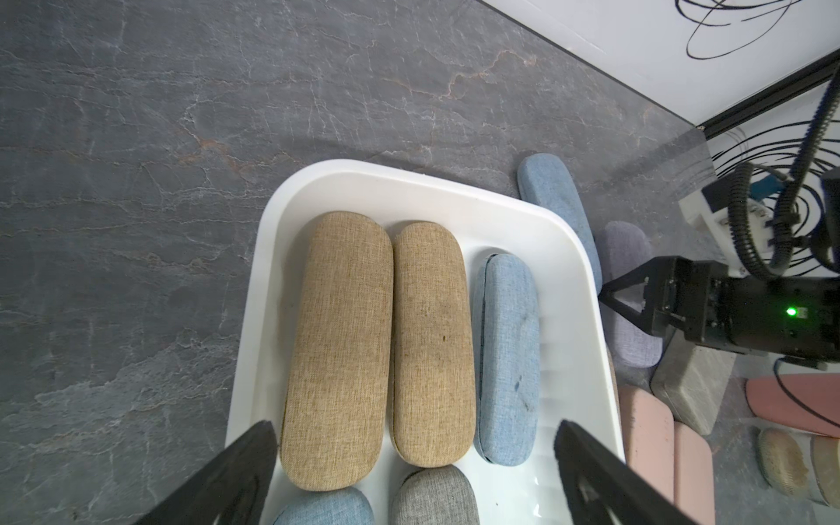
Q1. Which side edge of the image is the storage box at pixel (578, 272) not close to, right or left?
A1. Left

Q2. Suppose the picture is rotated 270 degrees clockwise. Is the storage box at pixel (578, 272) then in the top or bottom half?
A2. Top

